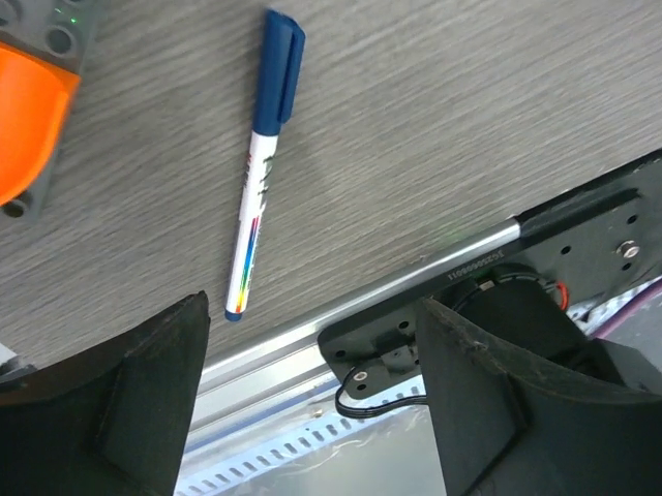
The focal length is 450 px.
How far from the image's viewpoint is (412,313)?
0.847ft

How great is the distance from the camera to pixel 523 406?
0.073 meters

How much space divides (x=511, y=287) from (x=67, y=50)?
22.1 cm

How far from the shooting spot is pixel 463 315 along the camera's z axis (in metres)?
0.245

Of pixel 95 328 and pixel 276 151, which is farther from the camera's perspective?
pixel 95 328

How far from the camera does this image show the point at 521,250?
9.84 inches

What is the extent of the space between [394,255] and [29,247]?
17.0cm

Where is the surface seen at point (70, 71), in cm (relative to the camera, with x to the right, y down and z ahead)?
(-8.3, -5.6, 13.9)

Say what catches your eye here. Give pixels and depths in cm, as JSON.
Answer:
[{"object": "blue-capped marker pen", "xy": [258, 186], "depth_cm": 18.1}, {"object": "grey studded plate", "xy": [61, 25], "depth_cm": 13.2}]

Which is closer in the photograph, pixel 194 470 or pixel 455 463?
pixel 455 463

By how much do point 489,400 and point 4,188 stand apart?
0.151m

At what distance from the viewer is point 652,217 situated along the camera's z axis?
265 mm

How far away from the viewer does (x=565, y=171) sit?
23.2 centimetres

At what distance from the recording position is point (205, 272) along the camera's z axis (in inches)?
8.41

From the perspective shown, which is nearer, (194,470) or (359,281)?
(359,281)

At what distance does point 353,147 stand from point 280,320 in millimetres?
107

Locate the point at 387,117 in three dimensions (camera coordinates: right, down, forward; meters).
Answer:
(0.023, -0.055, 0.189)

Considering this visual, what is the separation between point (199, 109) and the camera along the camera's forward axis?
0.546ft
